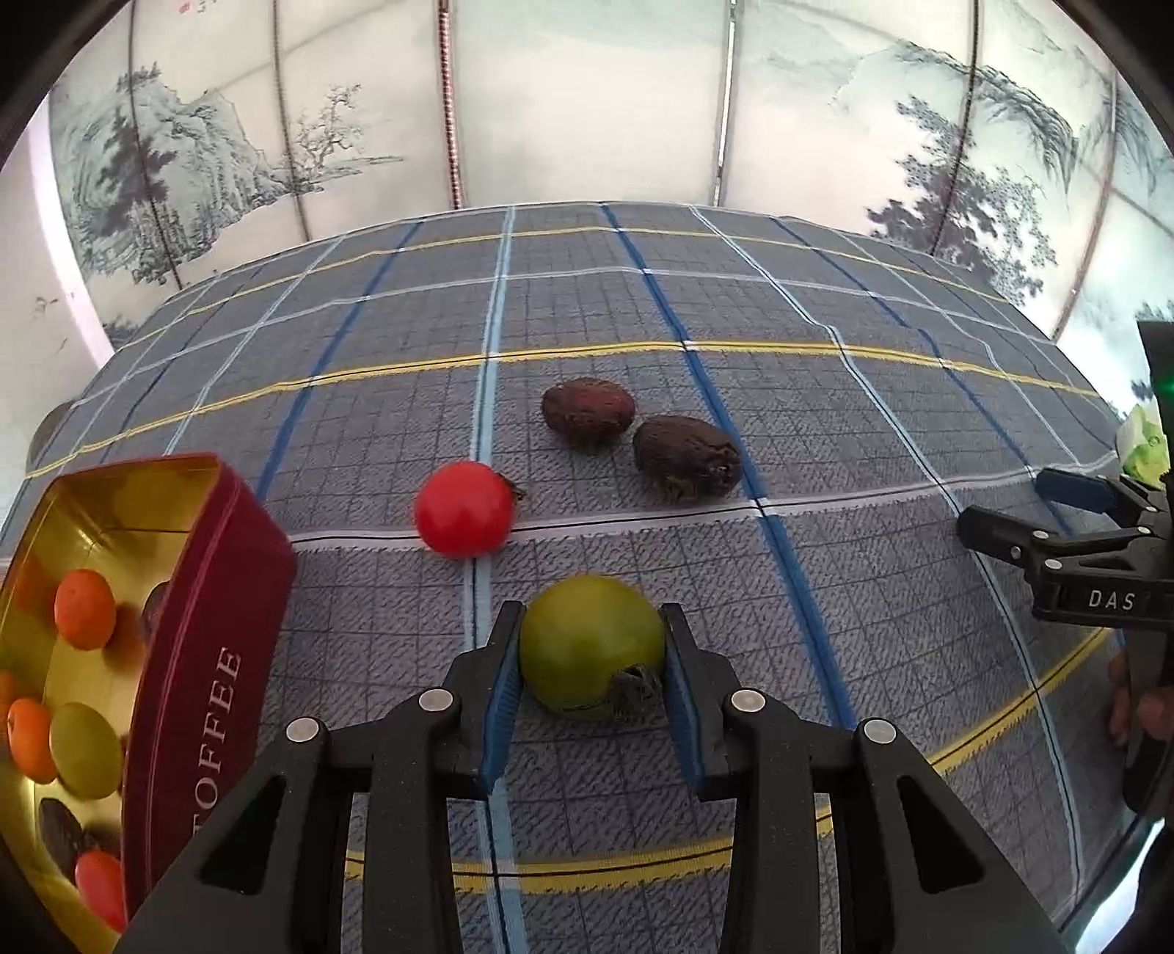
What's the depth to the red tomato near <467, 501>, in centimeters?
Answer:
Approx. 13.0 centimeters.
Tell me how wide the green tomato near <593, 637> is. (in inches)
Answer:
Approx. 1.3 inches.
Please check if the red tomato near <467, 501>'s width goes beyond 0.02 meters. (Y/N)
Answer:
Y.
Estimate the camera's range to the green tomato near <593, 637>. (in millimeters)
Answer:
Approx. 93 millimeters.
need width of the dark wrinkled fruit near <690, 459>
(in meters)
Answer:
Approx. 0.035 meters.
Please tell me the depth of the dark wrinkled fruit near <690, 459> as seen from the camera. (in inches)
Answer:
Approx. 5.4 inches.
